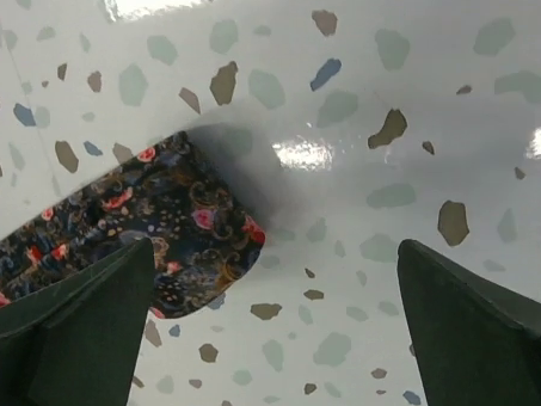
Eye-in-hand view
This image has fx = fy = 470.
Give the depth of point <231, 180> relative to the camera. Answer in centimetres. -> 22.6 centimetres
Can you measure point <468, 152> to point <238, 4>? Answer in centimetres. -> 10.9 centimetres
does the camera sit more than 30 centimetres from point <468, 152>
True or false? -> false
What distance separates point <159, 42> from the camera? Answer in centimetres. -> 21.0 centimetres
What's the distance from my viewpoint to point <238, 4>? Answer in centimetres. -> 18.9 centimetres
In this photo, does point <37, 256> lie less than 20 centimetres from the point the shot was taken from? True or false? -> false
